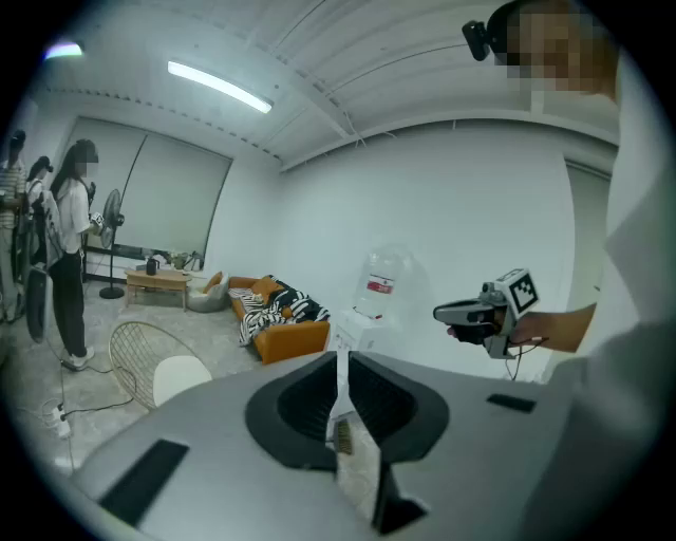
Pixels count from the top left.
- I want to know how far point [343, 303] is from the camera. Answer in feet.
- The camera sees point [343, 303] at a depth of 5.2 feet.
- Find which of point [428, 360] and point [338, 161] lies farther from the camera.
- Between point [428, 360] and point [338, 161], the object deeper in the scene is point [338, 161].
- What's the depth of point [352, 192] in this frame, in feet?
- The depth of point [352, 192] is 5.6 feet.
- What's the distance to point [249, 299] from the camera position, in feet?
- The estimated depth of point [249, 299] from the camera is 6.5 feet.
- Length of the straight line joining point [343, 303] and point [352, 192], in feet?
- Going straight from point [343, 303] to point [352, 192] covers 4.1 feet.
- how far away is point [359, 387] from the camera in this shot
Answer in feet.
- From the viewpoint of this photo, point [359, 387] is 0.3 feet away.
